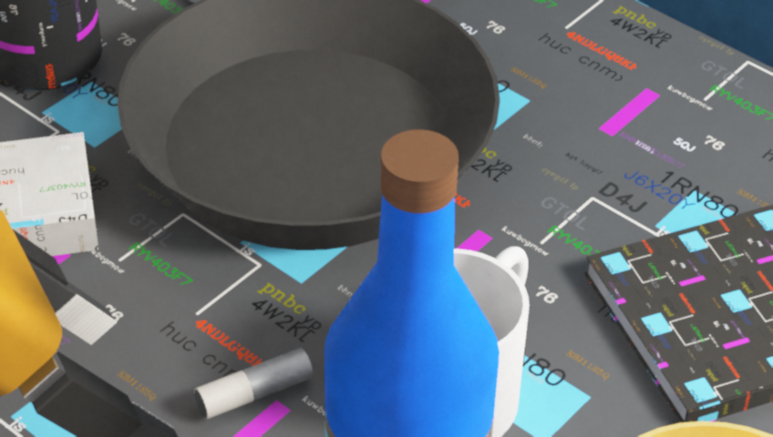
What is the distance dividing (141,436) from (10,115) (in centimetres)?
39.5

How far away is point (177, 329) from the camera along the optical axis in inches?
39.75

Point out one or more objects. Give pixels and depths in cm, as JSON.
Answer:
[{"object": "battery", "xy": [253, 383], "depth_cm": 96.0}]

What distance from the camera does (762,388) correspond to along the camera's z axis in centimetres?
96.6

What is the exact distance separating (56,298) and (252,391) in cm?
14.7

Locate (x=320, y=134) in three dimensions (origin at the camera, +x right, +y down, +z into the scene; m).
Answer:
(-0.043, -0.055, 1.127)

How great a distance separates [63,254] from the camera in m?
1.051

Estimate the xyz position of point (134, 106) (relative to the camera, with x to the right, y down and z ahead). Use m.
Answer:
(-0.159, -0.071, 1.097)

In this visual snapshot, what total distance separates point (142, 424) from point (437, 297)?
17.6cm

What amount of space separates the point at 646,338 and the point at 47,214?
36.0 centimetres

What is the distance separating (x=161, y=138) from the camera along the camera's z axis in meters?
1.115

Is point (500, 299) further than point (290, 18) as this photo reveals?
No

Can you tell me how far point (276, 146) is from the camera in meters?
1.118

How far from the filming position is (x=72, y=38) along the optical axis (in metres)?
1.135

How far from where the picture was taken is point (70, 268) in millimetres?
1043

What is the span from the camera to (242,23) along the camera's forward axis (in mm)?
1174

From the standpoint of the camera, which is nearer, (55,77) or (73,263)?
(73,263)

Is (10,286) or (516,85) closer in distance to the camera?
(10,286)
